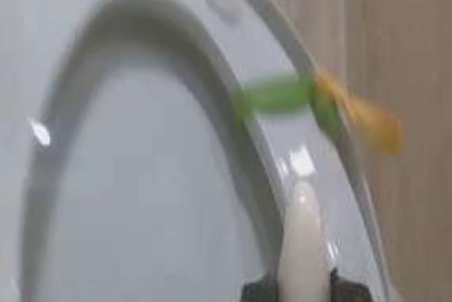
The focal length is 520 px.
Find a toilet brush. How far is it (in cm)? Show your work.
Location: (302, 266)
Edges: (279, 267), (331, 270)
Size in the image = √((331 − 279)² + (270 − 267)²) = 52 px
Physical size ≈ 2.0 cm
Depth = focal length × physical size / size in the image = 520 × 2.0 / 52 = 20.0 cm
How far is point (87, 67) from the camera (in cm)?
42.8
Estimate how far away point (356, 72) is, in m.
0.965
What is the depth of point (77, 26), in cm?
40.1
